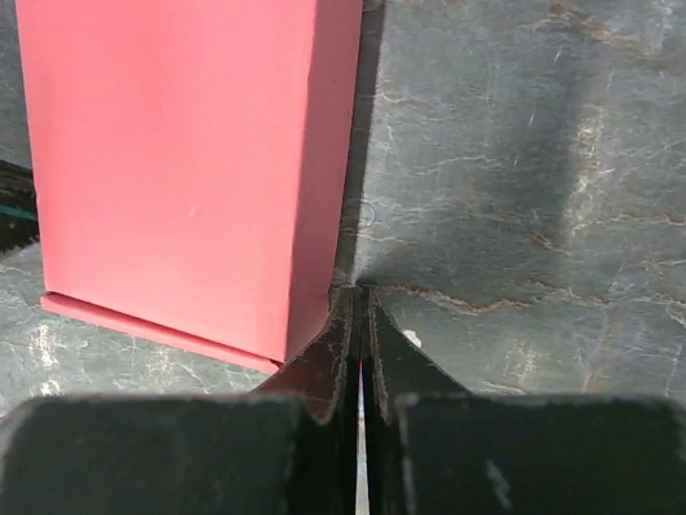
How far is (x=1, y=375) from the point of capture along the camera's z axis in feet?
0.721

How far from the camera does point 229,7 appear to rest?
111 millimetres

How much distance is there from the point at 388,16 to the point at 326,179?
44 millimetres

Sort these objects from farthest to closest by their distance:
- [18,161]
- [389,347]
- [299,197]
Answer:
[18,161] → [299,197] → [389,347]

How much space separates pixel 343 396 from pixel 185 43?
0.292ft

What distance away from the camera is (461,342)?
14.8 cm

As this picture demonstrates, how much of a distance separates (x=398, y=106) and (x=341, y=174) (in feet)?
0.077

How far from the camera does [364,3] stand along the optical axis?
0.124 m

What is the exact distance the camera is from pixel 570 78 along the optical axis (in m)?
0.116

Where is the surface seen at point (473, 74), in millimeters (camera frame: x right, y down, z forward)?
(32, -45, 122)

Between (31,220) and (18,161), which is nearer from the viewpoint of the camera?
(31,220)

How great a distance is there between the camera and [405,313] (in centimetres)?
15.1

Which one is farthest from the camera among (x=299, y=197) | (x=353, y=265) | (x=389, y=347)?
(x=353, y=265)

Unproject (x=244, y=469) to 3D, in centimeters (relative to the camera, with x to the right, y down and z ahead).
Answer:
(-0.6, 1.3, 3.2)

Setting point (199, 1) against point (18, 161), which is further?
point (18, 161)

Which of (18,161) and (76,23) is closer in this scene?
(76,23)

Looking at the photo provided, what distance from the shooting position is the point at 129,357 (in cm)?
19.3

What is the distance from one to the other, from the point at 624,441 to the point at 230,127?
0.354 feet

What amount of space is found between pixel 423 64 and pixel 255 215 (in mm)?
57

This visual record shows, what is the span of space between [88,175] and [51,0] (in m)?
0.044

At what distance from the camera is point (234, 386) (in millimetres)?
181

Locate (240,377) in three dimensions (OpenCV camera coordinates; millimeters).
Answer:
(-35, 41, 179)

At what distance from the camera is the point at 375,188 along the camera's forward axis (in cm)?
14.0
